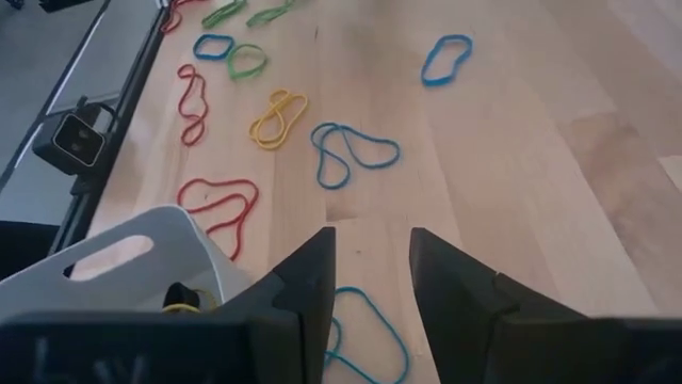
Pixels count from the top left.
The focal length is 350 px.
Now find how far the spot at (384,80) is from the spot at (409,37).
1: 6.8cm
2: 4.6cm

1

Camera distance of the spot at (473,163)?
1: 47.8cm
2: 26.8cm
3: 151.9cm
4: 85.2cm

2

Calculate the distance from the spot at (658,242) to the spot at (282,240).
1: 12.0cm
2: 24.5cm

2

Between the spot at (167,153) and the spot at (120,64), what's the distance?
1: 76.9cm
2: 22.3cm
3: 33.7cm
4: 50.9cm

2

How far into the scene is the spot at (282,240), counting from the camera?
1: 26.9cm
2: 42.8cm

1

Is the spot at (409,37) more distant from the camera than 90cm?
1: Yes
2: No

2

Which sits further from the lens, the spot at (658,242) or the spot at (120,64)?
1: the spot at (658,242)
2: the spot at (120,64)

2

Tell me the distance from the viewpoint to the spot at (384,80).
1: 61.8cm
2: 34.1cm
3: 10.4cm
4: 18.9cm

2

